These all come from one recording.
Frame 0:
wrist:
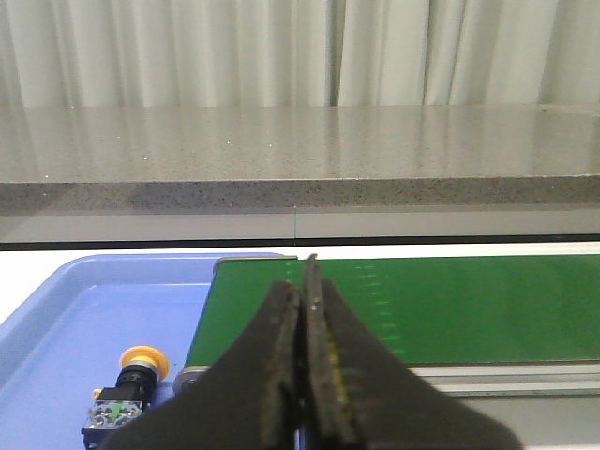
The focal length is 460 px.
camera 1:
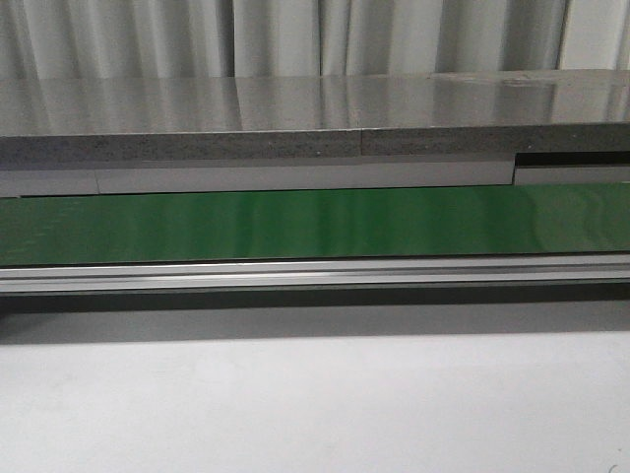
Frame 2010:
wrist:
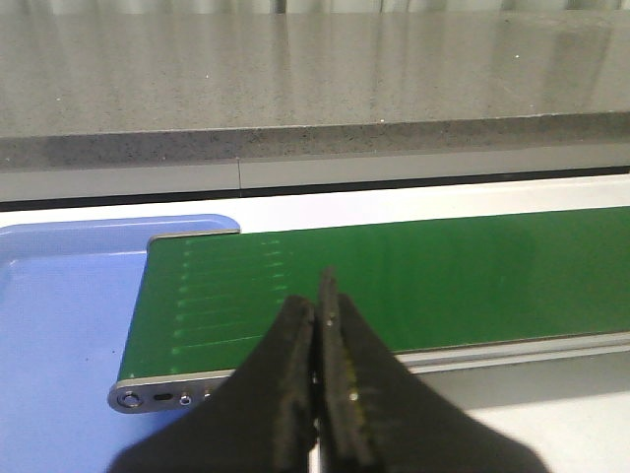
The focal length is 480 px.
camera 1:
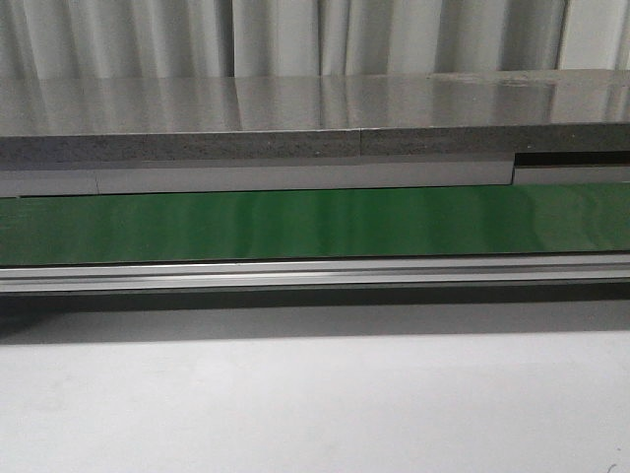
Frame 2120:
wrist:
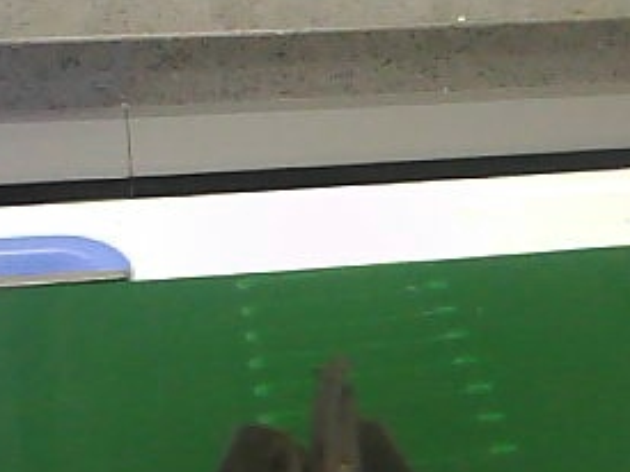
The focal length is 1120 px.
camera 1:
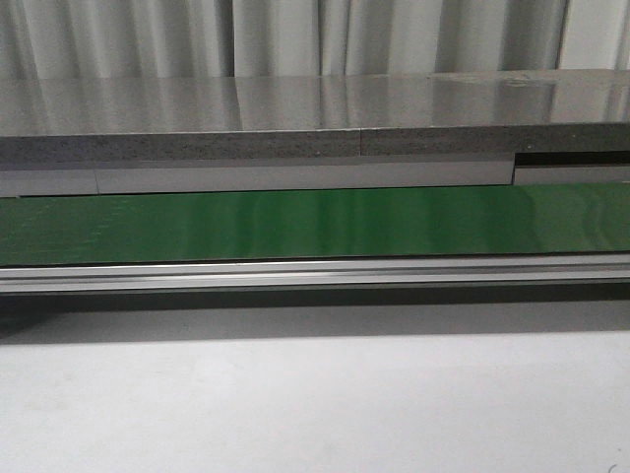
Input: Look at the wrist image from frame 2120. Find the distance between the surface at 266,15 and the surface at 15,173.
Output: 6.3 in
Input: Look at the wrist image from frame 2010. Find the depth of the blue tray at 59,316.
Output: 17.2 in
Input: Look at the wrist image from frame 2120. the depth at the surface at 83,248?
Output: 20.2 in
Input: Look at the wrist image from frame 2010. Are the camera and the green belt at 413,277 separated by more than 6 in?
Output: yes
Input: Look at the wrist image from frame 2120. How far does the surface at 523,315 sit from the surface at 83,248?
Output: 8.2 in
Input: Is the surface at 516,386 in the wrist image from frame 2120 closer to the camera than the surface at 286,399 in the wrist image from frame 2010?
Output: no
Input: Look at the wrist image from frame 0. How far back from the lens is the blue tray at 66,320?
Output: 18.2 in
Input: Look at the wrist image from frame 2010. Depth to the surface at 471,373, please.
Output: 15.5 in
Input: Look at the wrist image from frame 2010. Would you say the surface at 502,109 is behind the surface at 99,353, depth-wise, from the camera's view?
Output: yes
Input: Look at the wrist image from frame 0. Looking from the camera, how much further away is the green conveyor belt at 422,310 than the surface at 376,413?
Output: 11.7 in
